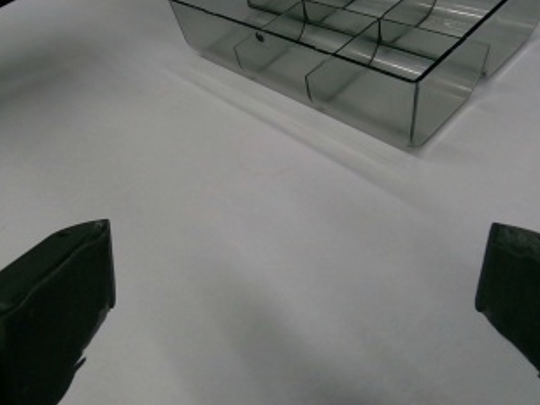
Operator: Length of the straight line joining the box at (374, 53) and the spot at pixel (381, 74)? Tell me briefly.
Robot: Somewhere around 8.4 cm.
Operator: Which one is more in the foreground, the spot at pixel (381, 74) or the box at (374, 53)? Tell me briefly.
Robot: The closer one is the spot at pixel (381, 74).
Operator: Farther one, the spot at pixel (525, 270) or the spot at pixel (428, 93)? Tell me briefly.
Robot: The spot at pixel (428, 93) is farther.
